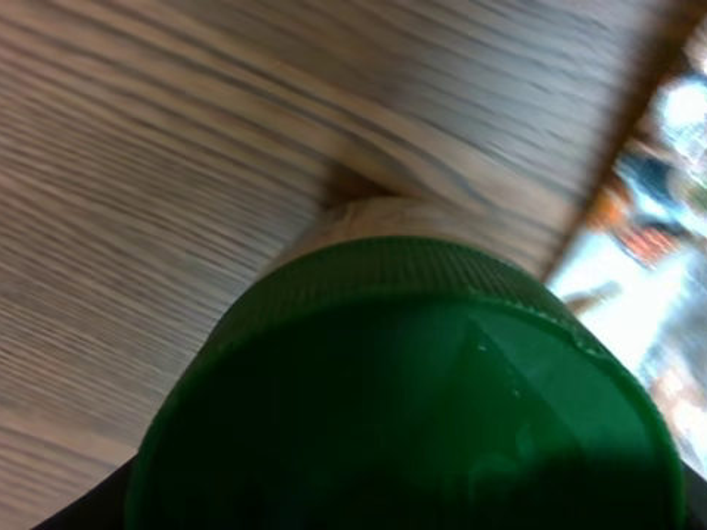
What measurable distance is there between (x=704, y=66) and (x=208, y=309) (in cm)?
16.8

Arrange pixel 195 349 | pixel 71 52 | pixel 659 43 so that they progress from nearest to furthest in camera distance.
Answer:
pixel 659 43
pixel 71 52
pixel 195 349

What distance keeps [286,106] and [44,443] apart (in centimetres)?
17.5

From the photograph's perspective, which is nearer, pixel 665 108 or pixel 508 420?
pixel 508 420

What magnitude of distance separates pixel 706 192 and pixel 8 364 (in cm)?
25.2

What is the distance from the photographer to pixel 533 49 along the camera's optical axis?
12.8 cm

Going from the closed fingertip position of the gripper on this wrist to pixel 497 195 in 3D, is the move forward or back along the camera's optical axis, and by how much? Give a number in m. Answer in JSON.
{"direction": "forward", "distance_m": 0.048}

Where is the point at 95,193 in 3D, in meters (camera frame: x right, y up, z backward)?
(-0.084, 0.023, -0.160)

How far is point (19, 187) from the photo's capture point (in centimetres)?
16.3

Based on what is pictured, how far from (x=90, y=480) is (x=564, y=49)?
0.795 feet

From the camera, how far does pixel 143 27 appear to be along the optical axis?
0.139 m

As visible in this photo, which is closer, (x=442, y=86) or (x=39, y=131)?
(x=442, y=86)

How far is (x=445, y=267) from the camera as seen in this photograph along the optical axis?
2.52 inches

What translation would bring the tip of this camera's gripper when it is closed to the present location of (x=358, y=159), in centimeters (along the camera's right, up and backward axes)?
(-0.2, 6.6, -5.0)

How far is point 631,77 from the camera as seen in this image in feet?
0.417

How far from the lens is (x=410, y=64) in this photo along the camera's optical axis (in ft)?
0.438

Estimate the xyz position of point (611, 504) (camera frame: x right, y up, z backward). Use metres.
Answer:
(0.033, -0.030, -0.059)

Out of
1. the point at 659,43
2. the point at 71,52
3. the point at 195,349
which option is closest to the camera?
the point at 659,43

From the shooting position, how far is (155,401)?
0.620 ft

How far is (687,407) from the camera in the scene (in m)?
0.161

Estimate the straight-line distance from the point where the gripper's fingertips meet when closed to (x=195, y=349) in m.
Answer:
0.103

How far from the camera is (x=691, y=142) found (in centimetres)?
13.1

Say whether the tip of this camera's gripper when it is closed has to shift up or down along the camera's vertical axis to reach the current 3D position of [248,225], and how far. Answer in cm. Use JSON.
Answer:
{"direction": "up", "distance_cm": 4.7}

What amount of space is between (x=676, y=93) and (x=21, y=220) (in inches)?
8.21

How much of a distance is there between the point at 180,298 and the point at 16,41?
3.56 inches

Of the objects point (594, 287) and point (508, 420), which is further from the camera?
point (594, 287)

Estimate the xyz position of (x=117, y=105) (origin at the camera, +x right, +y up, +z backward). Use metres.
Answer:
(-0.072, 0.049, -0.148)
